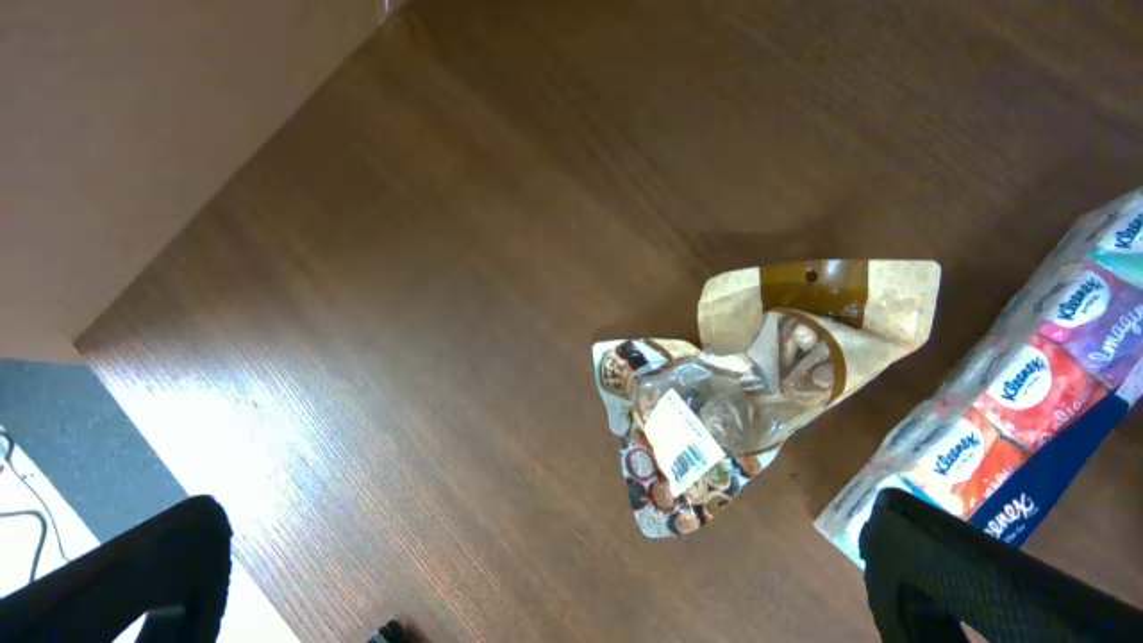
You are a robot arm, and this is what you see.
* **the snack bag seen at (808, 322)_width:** 10.5 centimetres.
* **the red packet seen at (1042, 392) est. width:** 5.5 centimetres.
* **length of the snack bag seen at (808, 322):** 20.5 centimetres.
